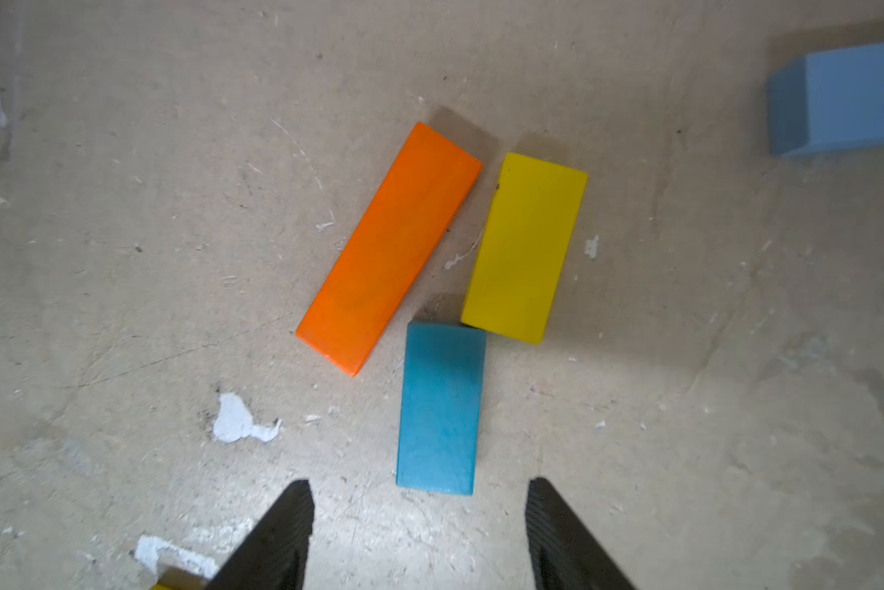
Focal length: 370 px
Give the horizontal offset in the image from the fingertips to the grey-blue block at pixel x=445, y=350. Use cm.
1.0 centimeters right
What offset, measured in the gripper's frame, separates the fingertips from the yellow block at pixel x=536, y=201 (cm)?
4.2 centimeters right, 5.5 centimeters up, 7.0 centimeters forward
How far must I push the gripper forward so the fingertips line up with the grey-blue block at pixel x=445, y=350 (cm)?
5.3 centimeters
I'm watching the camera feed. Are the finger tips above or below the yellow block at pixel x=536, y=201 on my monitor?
below
